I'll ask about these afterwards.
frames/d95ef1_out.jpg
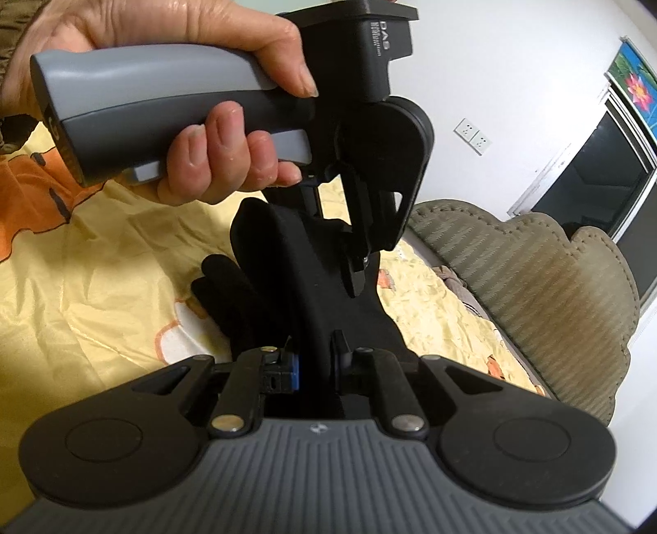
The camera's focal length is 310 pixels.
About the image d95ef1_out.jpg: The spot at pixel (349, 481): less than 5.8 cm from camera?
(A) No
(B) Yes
B

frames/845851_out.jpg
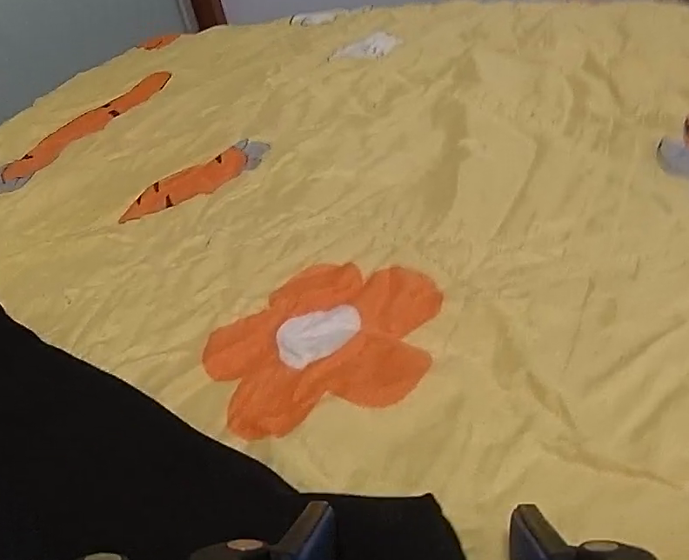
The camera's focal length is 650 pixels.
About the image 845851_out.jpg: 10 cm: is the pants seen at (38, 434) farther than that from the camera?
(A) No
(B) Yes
B

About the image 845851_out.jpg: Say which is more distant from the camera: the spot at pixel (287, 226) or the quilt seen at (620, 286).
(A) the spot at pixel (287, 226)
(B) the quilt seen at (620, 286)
A

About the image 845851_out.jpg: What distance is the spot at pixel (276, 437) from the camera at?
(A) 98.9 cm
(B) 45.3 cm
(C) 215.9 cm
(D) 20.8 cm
D

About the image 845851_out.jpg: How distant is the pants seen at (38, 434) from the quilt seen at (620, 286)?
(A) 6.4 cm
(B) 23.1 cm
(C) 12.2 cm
B

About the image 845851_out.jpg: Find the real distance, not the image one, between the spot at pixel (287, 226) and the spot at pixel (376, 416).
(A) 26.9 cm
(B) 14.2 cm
B

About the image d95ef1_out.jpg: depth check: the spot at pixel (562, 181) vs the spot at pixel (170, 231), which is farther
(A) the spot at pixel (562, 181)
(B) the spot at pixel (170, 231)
A

